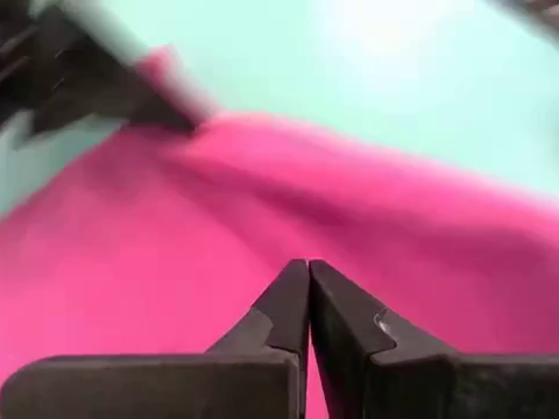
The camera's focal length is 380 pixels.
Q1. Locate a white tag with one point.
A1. No white tag visible.

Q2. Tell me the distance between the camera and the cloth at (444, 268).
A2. About 17.8cm.

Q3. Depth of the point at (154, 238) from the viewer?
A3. About 20.5cm.

